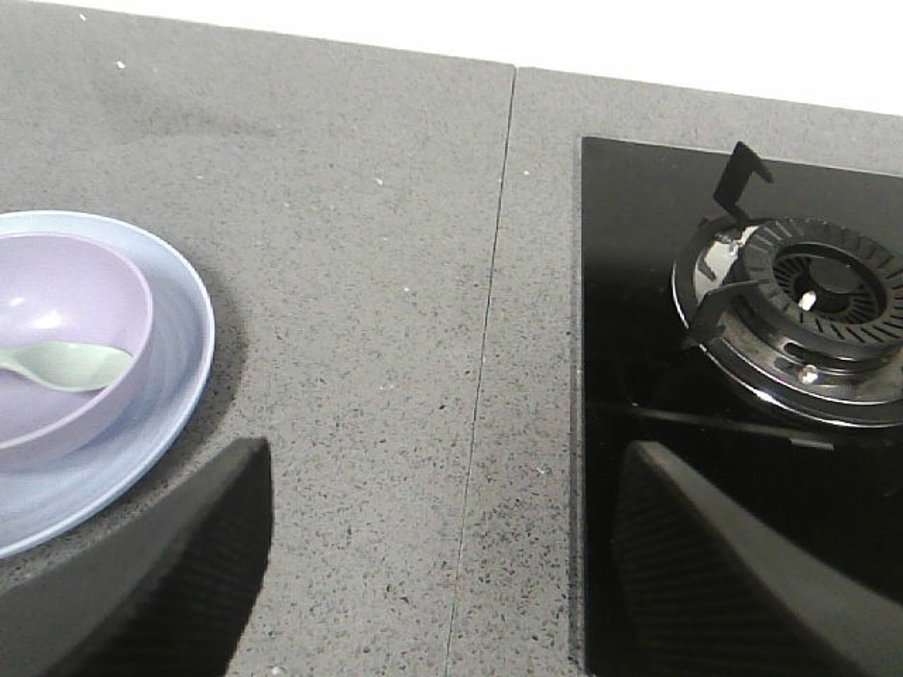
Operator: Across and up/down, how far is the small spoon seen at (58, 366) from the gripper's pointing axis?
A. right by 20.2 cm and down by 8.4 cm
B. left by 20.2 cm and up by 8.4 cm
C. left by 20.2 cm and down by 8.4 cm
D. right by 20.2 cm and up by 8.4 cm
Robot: C
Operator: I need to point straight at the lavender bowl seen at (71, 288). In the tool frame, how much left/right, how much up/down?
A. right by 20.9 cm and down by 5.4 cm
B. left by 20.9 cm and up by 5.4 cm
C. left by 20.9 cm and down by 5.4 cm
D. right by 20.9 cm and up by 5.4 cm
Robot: C
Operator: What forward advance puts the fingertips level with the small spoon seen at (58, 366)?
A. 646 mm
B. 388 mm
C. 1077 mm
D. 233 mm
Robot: D
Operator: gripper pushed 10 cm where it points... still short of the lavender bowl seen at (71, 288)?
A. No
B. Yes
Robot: B
